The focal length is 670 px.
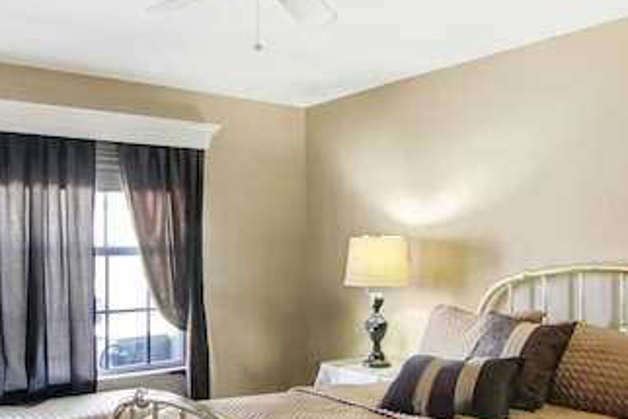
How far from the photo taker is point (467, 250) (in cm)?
377

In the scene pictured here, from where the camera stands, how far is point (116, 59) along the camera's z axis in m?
3.68

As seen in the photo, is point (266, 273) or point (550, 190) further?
point (266, 273)

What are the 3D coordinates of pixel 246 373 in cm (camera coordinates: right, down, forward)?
(-47, 114, 459)

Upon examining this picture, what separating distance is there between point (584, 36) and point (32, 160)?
2.94m

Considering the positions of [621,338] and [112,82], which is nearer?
[621,338]

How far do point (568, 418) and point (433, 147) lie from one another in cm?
191

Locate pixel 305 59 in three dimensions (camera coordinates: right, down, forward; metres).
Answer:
(-0.05, -0.82, 3.72)

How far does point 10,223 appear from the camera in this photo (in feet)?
11.8

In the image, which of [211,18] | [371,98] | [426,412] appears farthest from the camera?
[371,98]

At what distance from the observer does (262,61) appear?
376 cm

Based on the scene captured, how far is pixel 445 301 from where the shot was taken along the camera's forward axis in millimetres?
3871

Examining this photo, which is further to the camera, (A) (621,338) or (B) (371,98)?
(B) (371,98)

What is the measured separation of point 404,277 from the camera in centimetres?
383

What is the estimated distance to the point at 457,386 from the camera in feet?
8.13

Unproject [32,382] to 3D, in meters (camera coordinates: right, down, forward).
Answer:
(-1.58, 0.97, 3.61)

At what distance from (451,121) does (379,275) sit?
0.97 m

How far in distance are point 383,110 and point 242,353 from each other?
189 centimetres

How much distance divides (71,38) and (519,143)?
2.32m

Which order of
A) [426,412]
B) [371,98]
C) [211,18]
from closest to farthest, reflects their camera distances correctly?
[426,412], [211,18], [371,98]

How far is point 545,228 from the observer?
3.40m

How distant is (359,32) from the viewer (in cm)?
327

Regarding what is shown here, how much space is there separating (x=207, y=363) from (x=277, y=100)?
187 cm
